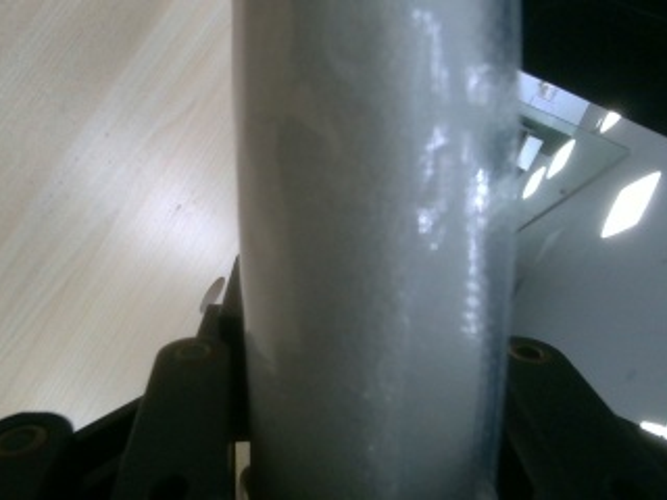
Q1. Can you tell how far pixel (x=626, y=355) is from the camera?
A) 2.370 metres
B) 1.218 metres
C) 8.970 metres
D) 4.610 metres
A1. B

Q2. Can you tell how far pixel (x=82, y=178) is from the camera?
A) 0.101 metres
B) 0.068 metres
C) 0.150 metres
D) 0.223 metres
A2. D

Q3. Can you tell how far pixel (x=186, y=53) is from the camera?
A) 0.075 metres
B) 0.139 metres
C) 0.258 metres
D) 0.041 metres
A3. C

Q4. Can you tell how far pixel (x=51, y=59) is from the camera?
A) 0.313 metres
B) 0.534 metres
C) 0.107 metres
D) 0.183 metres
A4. D

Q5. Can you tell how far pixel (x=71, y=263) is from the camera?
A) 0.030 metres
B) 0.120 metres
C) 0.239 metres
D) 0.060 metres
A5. C

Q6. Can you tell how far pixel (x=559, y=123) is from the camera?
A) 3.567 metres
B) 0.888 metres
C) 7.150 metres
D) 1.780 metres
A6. D

